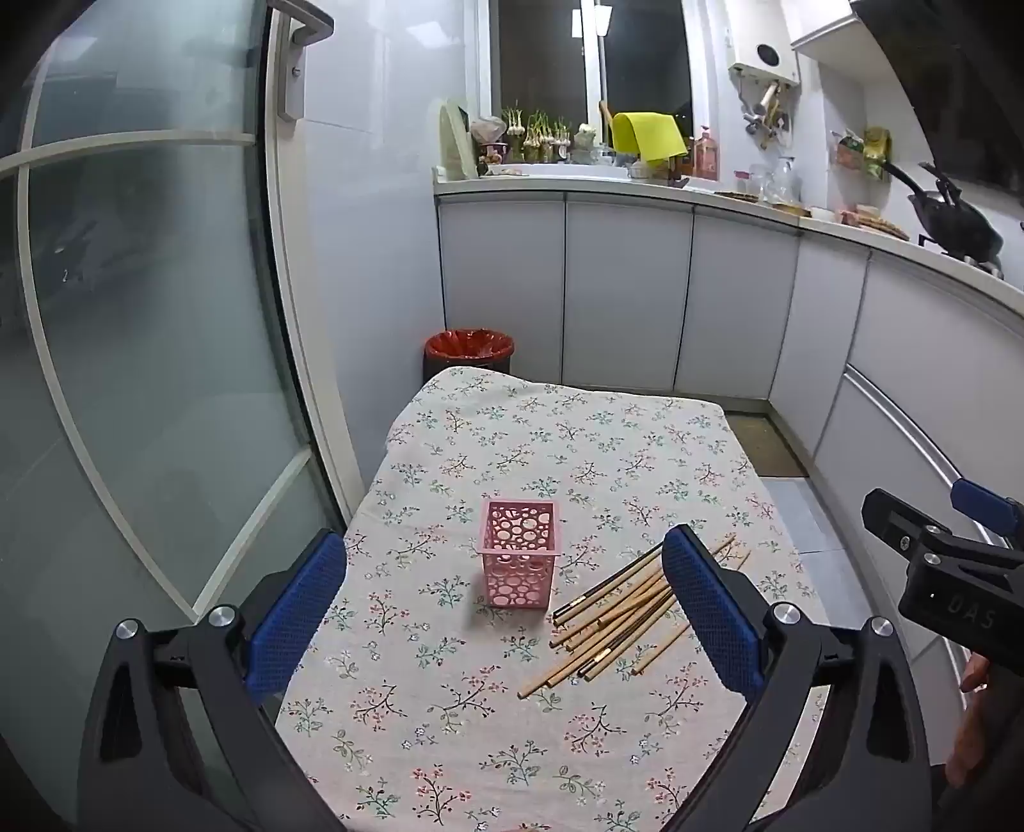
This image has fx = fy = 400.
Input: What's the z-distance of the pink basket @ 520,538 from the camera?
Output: About 41.6 cm from the camera.
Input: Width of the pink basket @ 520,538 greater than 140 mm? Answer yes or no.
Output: no
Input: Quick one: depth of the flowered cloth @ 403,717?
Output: Approximately 27.6 cm.
